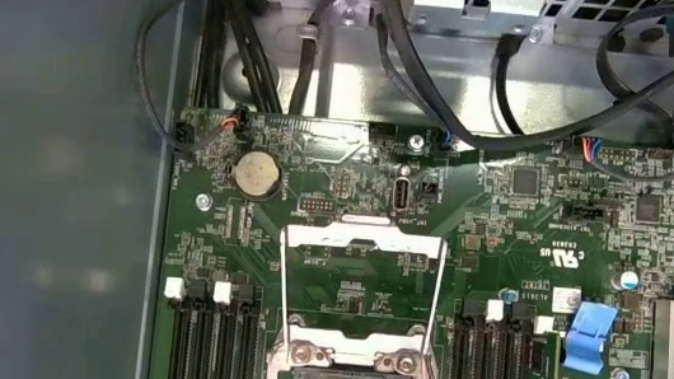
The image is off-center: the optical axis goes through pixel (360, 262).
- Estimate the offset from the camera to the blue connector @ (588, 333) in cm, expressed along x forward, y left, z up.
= [22.5, -10.2, -3.2]
